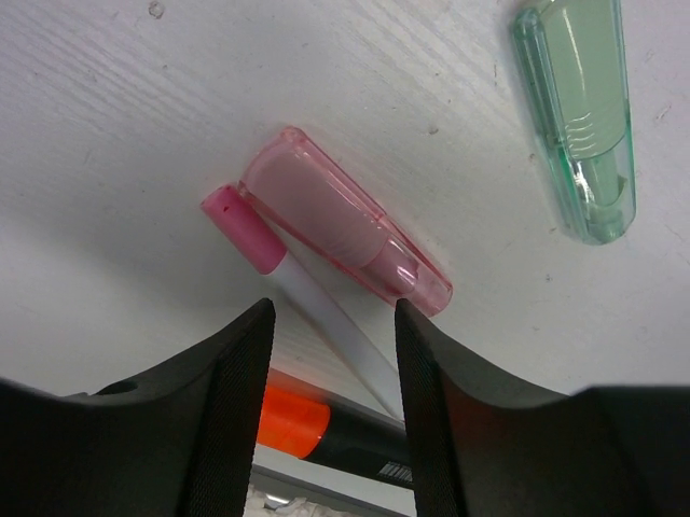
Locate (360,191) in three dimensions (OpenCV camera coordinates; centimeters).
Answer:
(0.3, -2.2, 13.2)

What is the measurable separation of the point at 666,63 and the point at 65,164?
0.620ft

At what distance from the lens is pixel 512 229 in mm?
151

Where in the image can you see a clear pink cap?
(345,221)

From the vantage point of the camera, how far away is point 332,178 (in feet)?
0.42

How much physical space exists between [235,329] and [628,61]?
5.68 inches

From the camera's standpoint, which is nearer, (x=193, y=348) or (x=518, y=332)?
(x=193, y=348)

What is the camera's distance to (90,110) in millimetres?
120

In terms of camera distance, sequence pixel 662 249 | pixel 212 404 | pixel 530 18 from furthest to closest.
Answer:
pixel 662 249 > pixel 530 18 > pixel 212 404

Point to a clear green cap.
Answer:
(577, 119)

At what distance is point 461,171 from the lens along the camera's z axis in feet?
0.46

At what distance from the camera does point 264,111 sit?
12.5 cm

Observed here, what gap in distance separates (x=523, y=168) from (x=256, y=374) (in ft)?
0.36

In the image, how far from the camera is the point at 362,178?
0.14 meters

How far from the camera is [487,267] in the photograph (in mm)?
157

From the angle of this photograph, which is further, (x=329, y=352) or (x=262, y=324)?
(x=329, y=352)

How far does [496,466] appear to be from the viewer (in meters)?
0.04

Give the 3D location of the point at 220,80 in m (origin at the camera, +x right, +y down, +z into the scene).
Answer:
(-0.038, -0.052, 0.120)

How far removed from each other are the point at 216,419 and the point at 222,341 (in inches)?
0.82
